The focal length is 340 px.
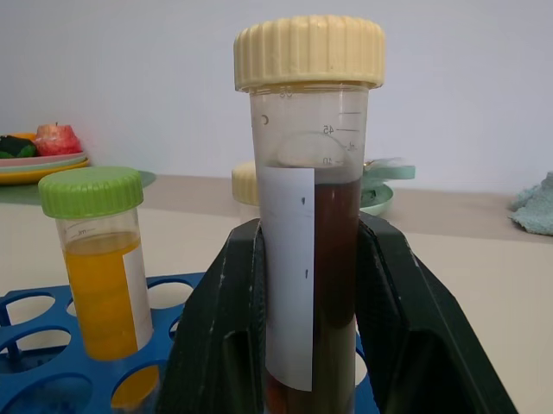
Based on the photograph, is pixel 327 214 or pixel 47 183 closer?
pixel 327 214

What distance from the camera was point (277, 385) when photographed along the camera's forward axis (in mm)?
87

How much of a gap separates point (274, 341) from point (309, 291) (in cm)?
1.8

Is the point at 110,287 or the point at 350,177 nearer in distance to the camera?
the point at 350,177

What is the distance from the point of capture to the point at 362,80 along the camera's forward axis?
0.227ft

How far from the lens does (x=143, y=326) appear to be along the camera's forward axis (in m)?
0.142

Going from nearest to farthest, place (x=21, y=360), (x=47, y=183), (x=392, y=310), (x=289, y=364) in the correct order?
(x=392, y=310), (x=289, y=364), (x=47, y=183), (x=21, y=360)

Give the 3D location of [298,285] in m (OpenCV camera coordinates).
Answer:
(0.006, 0.018, 0.078)

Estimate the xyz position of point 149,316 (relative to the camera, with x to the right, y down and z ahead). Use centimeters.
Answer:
(-5.2, 4.7, 14.7)

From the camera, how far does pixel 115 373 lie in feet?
0.422

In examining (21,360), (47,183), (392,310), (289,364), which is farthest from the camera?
(21,360)

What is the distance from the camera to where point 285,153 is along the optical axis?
73 mm

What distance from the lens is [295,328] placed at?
8.0 centimetres

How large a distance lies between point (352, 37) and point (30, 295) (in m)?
0.199

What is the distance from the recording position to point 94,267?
128 millimetres

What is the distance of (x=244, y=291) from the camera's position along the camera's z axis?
0.205 feet

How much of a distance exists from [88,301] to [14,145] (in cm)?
64.5

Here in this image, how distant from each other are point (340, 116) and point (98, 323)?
0.122 metres

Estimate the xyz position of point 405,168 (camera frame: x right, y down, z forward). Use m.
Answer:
(0.146, -0.043, 0.367)

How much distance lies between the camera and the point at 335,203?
74 millimetres

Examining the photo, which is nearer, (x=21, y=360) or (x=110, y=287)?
(x=110, y=287)

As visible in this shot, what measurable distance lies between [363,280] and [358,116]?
37 mm

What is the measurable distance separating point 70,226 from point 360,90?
0.110m
